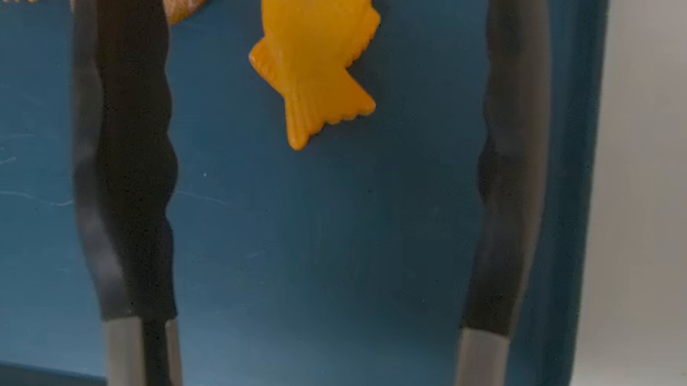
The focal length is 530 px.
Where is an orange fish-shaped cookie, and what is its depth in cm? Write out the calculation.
Position in the image: (320, 20)
Opposite edges: (265, 33), (372, 38)
Size in the image = √((372 − 265)² + (38 − 33)²) = 107 px
Physical size ≈ 3.4 cm
Distance = focal length × physical size ÷ size in the image = 530 × 3.4 ÷ 107 = 16.8 cm
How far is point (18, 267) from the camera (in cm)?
18.5
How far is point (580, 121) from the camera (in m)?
0.166
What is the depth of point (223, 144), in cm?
17.9
